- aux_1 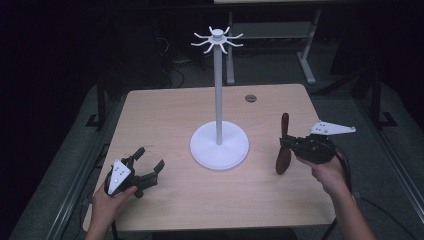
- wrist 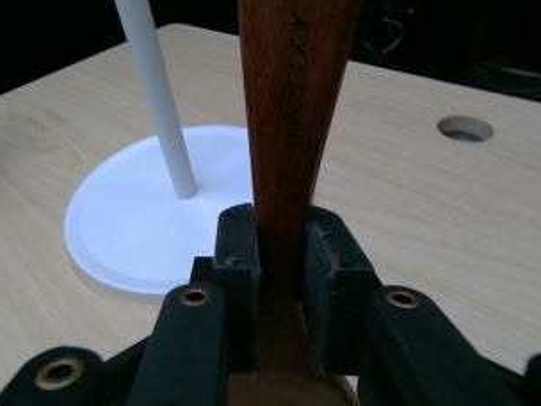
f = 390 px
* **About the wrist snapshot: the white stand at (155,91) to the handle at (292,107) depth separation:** 17.9cm.
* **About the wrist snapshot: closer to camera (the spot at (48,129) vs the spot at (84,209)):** The spot at (84,209).
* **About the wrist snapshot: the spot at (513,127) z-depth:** 39.6cm.
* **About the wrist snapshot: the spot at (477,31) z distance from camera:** 121.1cm.
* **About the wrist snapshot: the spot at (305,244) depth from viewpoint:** 9.2cm.
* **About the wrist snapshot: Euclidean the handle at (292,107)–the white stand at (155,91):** 20.5cm.
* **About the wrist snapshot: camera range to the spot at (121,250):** 28.8cm.
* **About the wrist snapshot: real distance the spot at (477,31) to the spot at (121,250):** 130.0cm.
